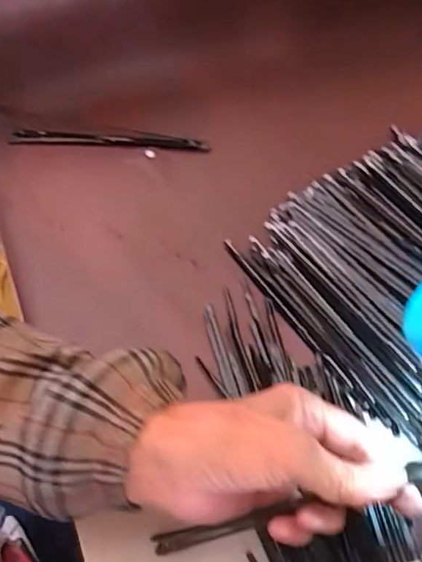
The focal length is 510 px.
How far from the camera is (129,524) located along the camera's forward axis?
0.300 metres

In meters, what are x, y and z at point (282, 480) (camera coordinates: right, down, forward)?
(0.033, 0.093, 0.225)

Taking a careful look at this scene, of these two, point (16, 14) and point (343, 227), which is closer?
point (343, 227)

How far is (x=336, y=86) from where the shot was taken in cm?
62.7

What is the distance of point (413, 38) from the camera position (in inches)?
24.93

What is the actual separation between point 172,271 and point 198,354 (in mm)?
83

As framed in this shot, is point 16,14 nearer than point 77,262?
No

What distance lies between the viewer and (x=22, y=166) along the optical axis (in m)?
0.481

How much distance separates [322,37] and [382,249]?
300 mm

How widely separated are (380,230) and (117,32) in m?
0.314

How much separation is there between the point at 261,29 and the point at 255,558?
1.647ft

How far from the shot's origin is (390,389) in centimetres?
35.9

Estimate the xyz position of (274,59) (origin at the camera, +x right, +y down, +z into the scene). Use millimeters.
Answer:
(70, -238, 587)

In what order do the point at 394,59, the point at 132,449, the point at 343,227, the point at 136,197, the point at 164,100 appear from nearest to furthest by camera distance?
the point at 132,449, the point at 343,227, the point at 136,197, the point at 164,100, the point at 394,59

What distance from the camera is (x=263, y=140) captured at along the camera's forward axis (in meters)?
0.650

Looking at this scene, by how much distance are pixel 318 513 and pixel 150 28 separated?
0.464 meters

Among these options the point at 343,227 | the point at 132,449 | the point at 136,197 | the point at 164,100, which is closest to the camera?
the point at 132,449

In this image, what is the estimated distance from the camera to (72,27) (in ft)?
1.649

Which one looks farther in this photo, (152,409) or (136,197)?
(136,197)

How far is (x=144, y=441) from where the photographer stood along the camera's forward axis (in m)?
0.235

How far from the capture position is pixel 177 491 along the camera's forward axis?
232 mm

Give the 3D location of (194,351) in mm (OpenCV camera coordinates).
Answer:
(-13, 54, 379)

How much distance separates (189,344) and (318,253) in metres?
0.130
